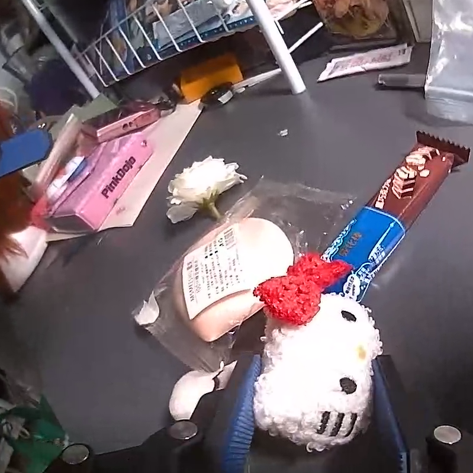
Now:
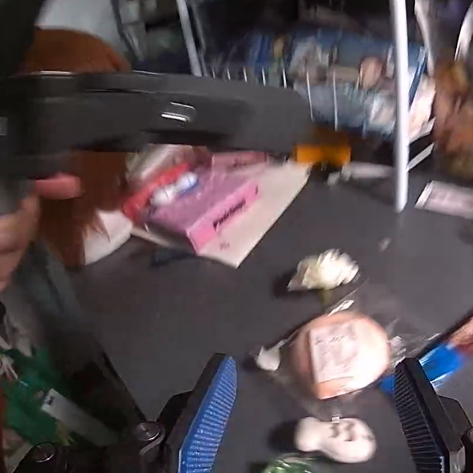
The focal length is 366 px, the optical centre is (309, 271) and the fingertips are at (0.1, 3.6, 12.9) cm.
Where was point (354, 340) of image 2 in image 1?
[233, 245]
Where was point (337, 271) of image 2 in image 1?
[208, 178]
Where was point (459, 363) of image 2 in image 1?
[401, 227]
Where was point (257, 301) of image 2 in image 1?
[151, 250]
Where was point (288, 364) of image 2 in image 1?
[173, 310]
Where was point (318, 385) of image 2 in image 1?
[195, 321]
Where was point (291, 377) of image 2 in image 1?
[177, 324]
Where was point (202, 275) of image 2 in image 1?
[104, 249]
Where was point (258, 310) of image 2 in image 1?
[152, 259]
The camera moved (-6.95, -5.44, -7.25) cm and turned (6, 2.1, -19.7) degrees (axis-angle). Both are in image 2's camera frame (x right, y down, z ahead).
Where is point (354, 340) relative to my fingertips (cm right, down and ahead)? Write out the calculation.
In image 1: (233, 245)
Lens distortion: small
Corrected for the turn = (233, 245) rotated by (-6, -2.1, 19.7) degrees = (226, 256)
Parallax in x = 226 - 354 = -128 px
Pixels from centre = 226 - 309 = -83 px
Depth = (focal length * move right - pixels from centre * move ahead) / parallax = (366 * (-6.95) - (-83) * (-7.25)) / (-128) = (-2543.7 - 601.75) / (-128) = -3145.45 / (-128) = 24.6 cm
Right of the camera = (x - centre x) * depth / focal length = (354 - 309) * 24.6 / 366 = 3.0 cm
Down from the camera = (y - centre y) * depth / focal length = (340 - 271) * 24.6 / 366 = 4.6 cm
From the fingertips = (right, down, depth) - fingertips = (3.0, 4.6, 24.6) - (0.1, 3.6, 12.9) = (2.9, 1.0, 11.7) cm
Between the fingers? no
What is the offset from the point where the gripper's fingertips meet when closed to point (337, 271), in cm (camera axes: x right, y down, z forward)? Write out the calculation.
In image 1: (208, 178)
Lens distortion: small
Corrected for the turn = (208, 178) rotated by (-6, -2.1, 19.7) degrees = (227, 186)
Parallax in x = 227 - 337 = -110 px
Pixels from centre = 227 - 309 = -82 px
Depth = (focal length * move right - pixels from centre * move ahead) / parallax = (366 * (-6.95) - (-82) * (-7.25)) / (-110) = (-2543.7 - 594.5) / (-110) = -3138.2 / (-110) = 28.5 cm
Right of the camera = (x - centre x) * depth / focal length = (337 - 309) * 28.5 / 366 = 2.2 cm
Down from the camera = (y - centre y) * depth / focal length = (271 - 271) * 28.5 / 366 = 0.0 cm
From the fingertips = (right, down, depth) - fingertips = (2.2, 0.0, 28.5) - (0.1, 3.6, 12.9) = (2.1, -3.6, 15.6) cm
Between the fingers? no
